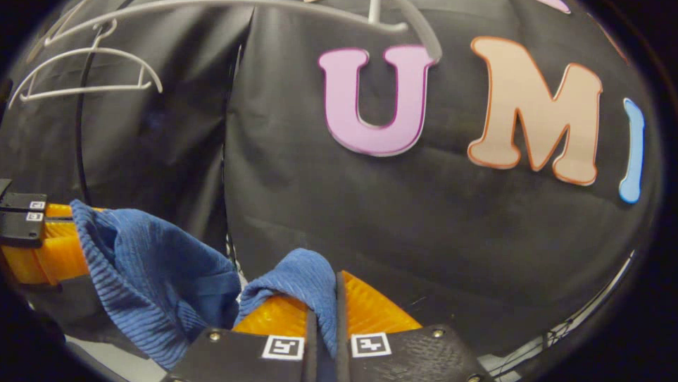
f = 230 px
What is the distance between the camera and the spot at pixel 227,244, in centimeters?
~74.1 centimeters
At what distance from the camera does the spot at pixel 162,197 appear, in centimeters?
~51.1 centimeters
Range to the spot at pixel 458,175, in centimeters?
~40.7 centimeters
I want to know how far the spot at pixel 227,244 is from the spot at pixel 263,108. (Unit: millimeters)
~564 millimeters
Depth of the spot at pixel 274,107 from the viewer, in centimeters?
~57.9 centimeters
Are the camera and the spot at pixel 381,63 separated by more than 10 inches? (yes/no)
yes
